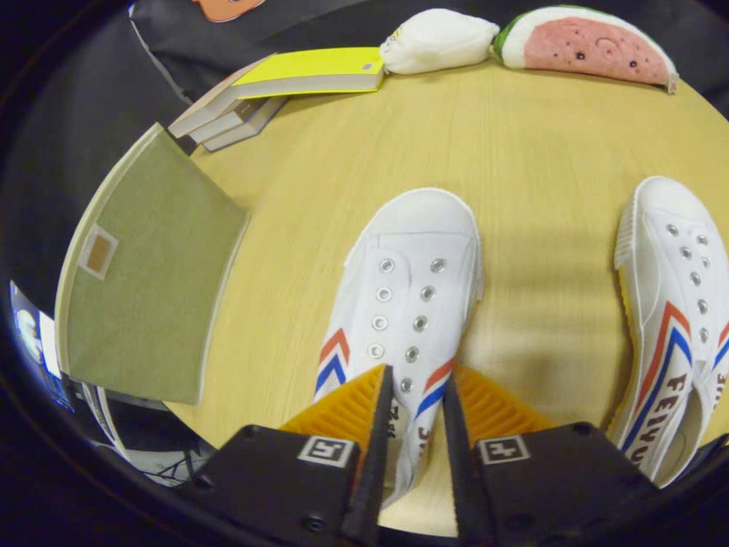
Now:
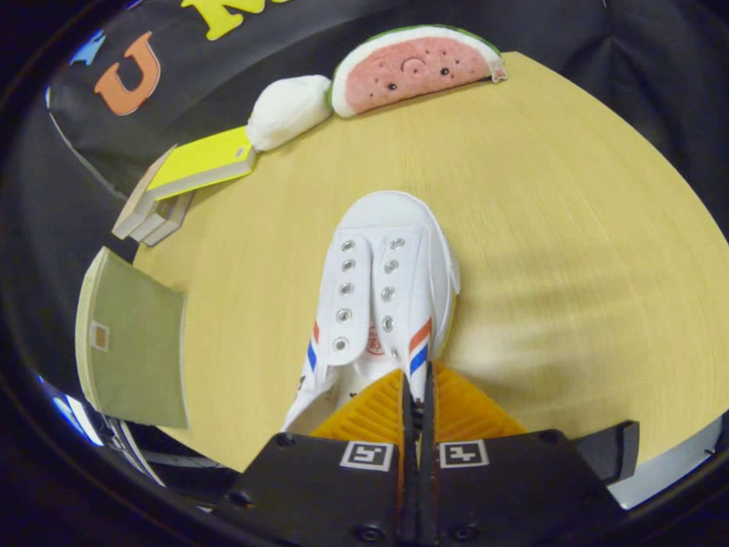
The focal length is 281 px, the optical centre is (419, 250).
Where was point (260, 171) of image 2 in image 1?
[386, 93]
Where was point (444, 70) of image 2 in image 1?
[633, 63]
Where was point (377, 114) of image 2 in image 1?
[549, 76]
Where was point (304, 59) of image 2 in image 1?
[453, 3]
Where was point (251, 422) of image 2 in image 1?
hidden
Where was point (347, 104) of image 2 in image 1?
[522, 55]
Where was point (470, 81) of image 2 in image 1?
[648, 82]
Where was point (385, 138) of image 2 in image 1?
[574, 102]
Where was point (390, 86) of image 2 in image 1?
[578, 55]
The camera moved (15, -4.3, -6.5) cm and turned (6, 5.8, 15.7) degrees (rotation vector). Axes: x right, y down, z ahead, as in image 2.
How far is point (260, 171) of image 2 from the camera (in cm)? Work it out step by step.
Same point in image 1: (386, 93)
Lens distortion: too large to triangulate
Depth ≈ 45.6 cm
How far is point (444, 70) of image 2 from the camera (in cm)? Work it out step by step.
Same point in image 1: (633, 63)
Lens distortion: too large to triangulate
Depth ≈ 32.9 cm
